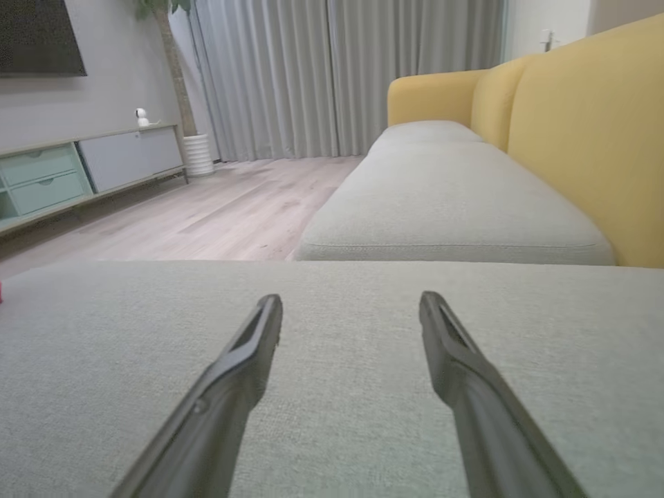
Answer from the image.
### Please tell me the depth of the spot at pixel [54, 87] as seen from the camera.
It's about 2.311 metres away.

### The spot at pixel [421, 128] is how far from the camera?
That's 2.010 metres.

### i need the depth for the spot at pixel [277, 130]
About 3.836 metres from the camera.

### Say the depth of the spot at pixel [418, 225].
Roughly 0.599 metres.

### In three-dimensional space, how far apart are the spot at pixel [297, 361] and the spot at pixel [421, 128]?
My estimate is 1.997 metres.

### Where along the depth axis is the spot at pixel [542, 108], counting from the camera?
It's roughly 0.991 metres from the lens.

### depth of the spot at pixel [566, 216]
Depth: 0.585 metres.

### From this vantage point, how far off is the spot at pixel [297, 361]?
It's 0.253 metres away.

